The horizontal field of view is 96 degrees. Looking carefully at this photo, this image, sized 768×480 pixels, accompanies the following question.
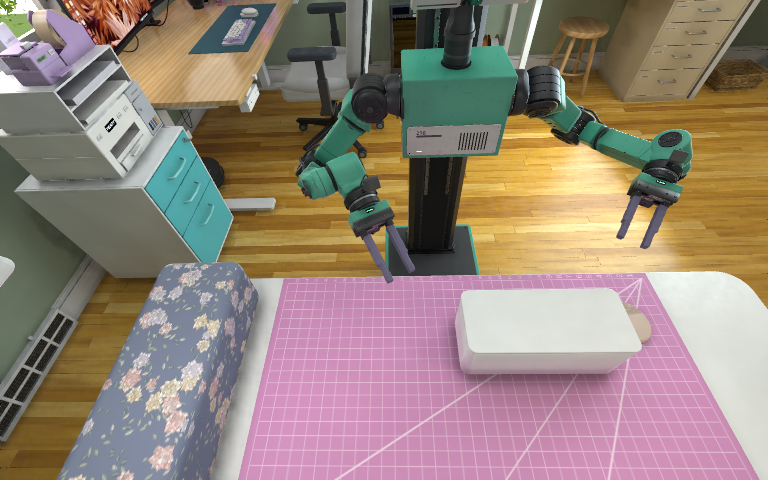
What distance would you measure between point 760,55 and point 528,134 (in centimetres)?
228.7

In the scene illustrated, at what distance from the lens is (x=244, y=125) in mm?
2669

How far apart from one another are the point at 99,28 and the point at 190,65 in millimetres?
392

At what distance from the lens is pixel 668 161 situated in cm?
70.2

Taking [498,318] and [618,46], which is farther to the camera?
[618,46]

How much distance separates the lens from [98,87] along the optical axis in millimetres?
1322

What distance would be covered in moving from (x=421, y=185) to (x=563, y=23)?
2.14 m

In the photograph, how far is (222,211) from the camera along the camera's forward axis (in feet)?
6.17

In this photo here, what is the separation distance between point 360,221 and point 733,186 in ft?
8.25

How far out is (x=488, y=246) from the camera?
72.13 inches

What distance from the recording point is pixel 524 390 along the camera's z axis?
2.378ft

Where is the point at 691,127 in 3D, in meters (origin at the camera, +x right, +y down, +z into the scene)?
(2.130, -0.779, 2.403)

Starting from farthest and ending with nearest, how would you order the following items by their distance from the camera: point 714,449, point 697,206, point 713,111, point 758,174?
point 713,111
point 758,174
point 697,206
point 714,449

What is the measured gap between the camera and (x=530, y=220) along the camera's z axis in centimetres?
193.3

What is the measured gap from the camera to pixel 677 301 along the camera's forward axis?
84.0 centimetres

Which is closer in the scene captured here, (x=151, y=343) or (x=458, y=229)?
(x=151, y=343)

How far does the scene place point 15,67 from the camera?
3.451ft

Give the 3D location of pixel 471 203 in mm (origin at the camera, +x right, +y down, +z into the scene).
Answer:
(514, -214, 2036)

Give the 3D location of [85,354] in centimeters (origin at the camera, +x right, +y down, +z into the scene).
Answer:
(-133.5, 51.2, 155.2)

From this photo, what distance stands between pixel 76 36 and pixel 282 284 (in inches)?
46.34

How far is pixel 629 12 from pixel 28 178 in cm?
367.9

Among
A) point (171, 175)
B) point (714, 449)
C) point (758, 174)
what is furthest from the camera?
point (758, 174)

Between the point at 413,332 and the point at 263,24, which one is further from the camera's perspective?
the point at 263,24
